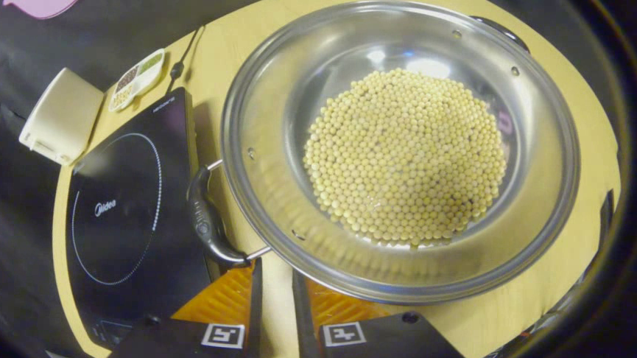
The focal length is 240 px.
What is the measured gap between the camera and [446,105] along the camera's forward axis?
0.190 metres

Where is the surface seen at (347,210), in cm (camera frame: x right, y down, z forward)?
(2.3, 2.8, 18.2)

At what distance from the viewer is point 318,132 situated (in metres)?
0.209

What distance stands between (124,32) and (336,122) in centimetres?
56.7

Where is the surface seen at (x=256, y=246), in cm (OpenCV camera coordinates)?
(-5.2, 6.7, 19.3)

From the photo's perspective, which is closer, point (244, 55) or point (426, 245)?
point (426, 245)

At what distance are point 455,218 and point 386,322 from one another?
4.91 inches

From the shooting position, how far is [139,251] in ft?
0.510

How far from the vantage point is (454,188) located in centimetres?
17.0

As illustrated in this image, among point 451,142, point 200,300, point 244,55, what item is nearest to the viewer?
point 200,300

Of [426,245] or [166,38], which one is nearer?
[426,245]

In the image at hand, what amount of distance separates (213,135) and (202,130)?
0.023 m

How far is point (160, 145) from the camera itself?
196mm

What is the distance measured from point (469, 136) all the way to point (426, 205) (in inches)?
3.31

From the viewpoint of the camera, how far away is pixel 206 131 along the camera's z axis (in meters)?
0.258

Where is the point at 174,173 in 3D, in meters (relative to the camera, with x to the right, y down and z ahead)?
(-0.126, -0.004, 0.179)

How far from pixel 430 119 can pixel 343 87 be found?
0.091m

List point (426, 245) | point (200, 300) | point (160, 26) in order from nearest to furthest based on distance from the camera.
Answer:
point (200, 300)
point (426, 245)
point (160, 26)

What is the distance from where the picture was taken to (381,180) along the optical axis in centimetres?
18.5

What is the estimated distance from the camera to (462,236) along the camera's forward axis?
0.511 feet

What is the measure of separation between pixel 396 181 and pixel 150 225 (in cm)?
21.1

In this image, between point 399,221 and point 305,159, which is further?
point 305,159

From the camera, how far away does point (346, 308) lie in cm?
9.1
